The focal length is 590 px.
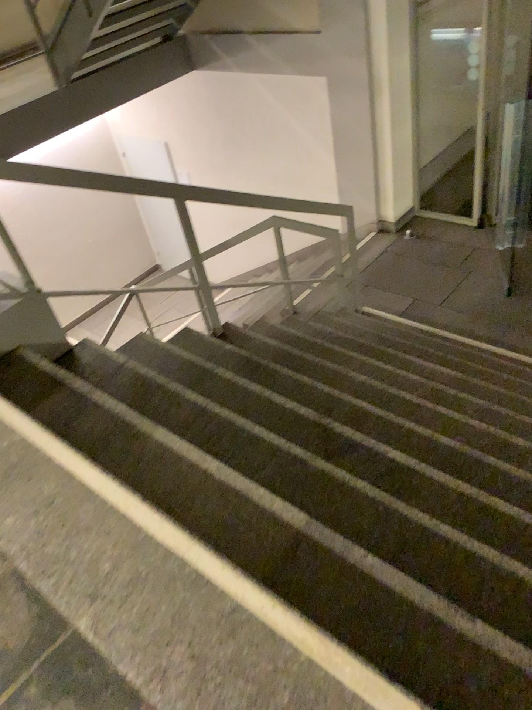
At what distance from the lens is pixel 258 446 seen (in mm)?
2141

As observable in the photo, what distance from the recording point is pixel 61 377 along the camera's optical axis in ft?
7.78

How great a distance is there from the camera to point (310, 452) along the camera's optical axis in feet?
7.03

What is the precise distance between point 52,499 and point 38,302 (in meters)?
1.22

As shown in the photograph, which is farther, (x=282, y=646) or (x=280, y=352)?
(x=280, y=352)

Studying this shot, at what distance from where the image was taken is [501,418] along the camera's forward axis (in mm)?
2740

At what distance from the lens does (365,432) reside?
2.39 m

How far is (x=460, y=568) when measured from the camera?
1.64m

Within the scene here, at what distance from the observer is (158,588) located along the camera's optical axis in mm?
1399

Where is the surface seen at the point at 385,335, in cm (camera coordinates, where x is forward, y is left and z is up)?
(388, -79, 8)

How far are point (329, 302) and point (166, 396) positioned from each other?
7.43 ft

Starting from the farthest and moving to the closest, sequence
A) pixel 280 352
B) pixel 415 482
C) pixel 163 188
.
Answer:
pixel 280 352, pixel 163 188, pixel 415 482

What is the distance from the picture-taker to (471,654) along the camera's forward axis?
4.33ft

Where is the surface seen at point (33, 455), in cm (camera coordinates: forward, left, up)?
(183, 72, -33)

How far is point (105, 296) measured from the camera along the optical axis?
2.84m

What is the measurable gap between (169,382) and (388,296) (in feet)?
9.62

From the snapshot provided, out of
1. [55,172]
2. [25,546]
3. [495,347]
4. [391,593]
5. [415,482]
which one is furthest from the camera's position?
[495,347]

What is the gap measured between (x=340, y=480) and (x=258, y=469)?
285mm

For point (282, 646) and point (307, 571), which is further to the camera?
point (307, 571)

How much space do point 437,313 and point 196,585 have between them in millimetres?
3791

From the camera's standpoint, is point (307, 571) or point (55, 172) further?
point (55, 172)

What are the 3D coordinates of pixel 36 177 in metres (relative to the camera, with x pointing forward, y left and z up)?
(2.40, 0.93, 0.69)

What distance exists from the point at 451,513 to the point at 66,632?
1211 mm
